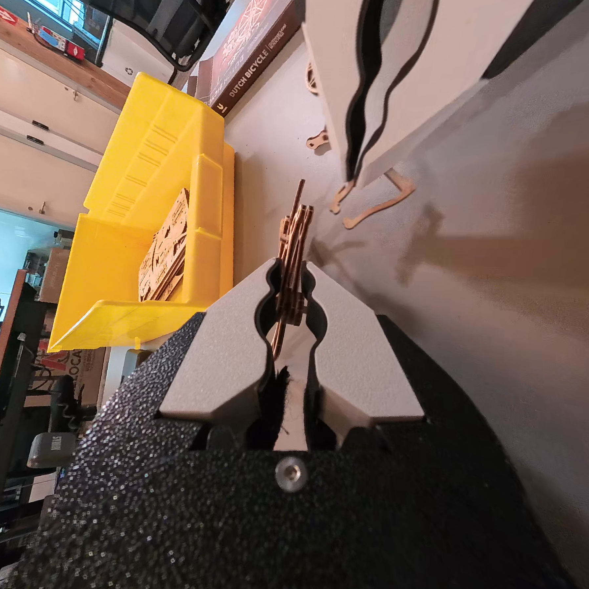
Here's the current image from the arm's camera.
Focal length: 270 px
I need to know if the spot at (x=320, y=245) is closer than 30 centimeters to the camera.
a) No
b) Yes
b)
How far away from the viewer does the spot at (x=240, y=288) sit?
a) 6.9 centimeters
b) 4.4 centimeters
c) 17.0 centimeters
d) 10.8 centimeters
d)
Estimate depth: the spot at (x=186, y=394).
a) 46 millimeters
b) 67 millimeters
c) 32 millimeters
b)
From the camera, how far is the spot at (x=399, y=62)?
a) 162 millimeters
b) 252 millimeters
a)
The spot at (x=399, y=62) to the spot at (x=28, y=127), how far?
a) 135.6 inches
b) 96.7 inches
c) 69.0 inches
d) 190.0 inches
d)
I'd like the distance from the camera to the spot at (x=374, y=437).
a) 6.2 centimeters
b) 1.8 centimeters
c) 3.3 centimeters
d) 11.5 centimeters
a)
